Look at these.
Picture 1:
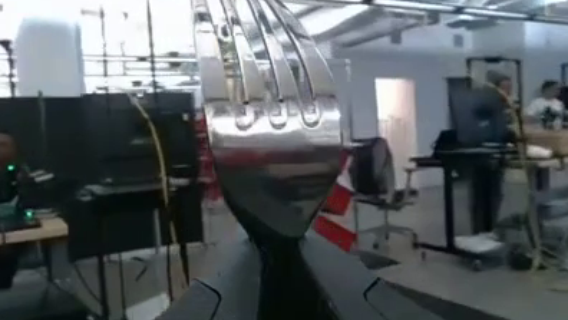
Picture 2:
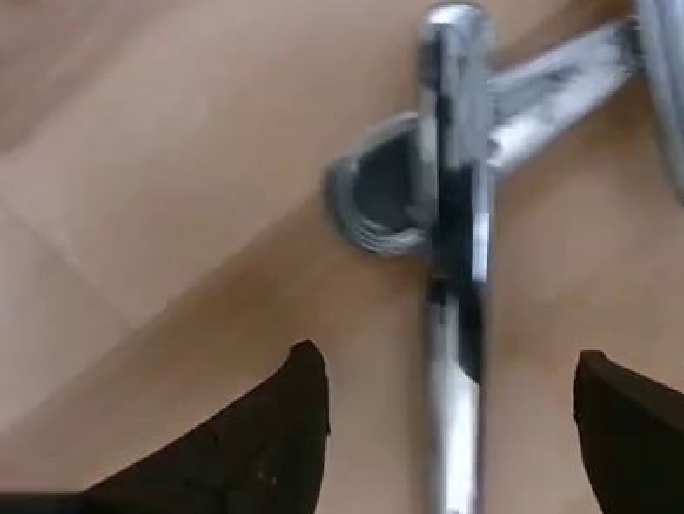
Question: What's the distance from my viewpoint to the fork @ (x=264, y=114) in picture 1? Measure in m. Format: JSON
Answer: {"answer_m": 0.09}

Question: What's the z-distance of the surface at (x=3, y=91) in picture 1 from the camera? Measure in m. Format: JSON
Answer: {"answer_m": 2.70}

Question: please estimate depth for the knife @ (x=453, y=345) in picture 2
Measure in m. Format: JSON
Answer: {"answer_m": 0.10}

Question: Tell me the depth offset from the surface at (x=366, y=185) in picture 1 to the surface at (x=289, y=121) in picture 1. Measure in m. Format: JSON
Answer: {"answer_m": -3.96}

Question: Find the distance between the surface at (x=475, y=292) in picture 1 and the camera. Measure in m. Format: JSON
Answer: {"answer_m": 3.36}

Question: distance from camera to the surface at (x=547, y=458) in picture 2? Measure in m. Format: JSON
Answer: {"answer_m": 0.12}

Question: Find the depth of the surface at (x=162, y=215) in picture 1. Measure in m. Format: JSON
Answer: {"answer_m": 2.61}

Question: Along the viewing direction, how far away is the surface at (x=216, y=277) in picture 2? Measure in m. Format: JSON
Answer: {"answer_m": 0.10}

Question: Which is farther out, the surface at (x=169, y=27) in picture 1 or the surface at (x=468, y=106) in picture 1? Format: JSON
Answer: {"answer": "surface at (x=468, y=106) in picture 1"}

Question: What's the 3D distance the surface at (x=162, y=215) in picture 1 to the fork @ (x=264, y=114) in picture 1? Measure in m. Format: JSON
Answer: {"answer_m": 2.63}

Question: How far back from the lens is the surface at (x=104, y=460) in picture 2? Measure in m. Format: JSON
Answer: {"answer_m": 0.11}

